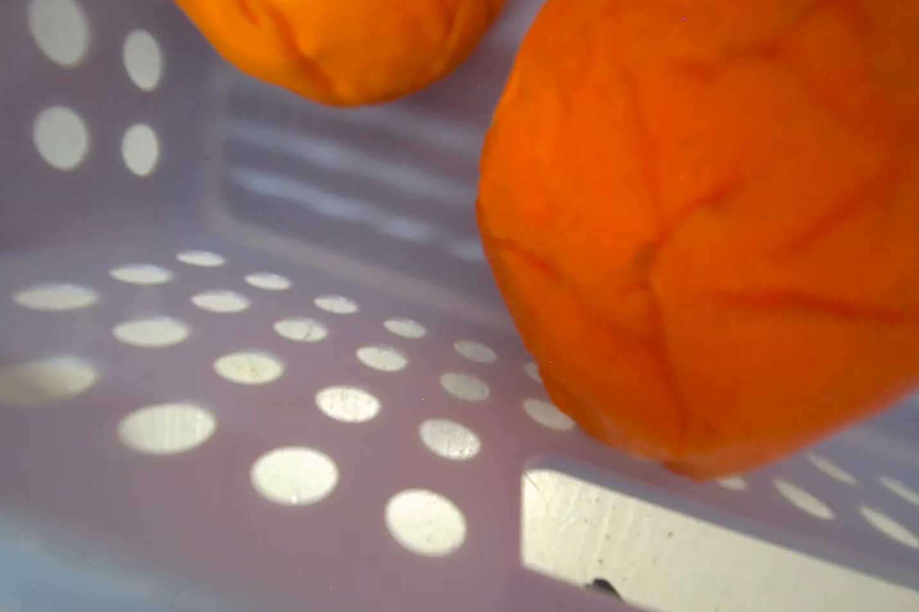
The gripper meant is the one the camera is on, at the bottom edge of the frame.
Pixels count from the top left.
Q1. Tell me the sideways offset of the orange at (751, 147) relative to the end effector.
1: 3.2 centimetres to the left
2: 3.2 centimetres to the right
A1. 2

Q2. Estimate depth: the orange at (751, 147).
1: 2.9 centimetres
2: 8.0 centimetres
3: 4.8 centimetres
4: 1.7 centimetres
A2. 3

Q3. Say whether I should move up or down, in my camera's view, to point at the orange at (751, 147).
1: down
2: up
A3. 2

